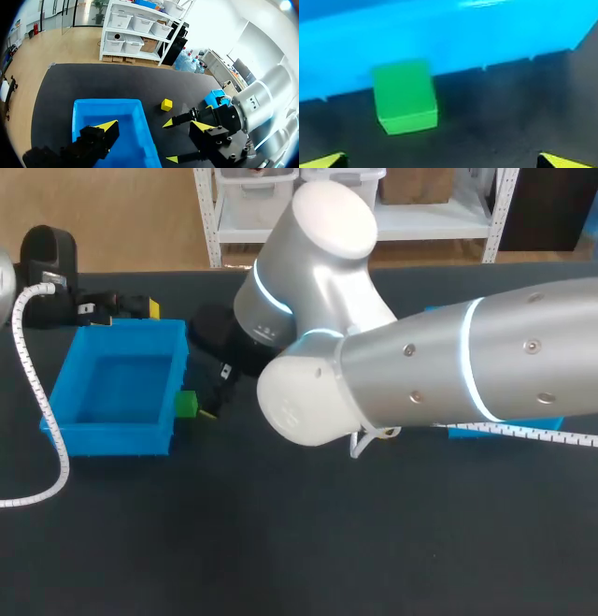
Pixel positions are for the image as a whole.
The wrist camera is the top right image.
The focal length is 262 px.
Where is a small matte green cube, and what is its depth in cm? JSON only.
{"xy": [405, 96], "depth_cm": 12.5}
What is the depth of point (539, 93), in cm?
15.7
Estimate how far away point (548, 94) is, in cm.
15.7
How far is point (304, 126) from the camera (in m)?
0.14
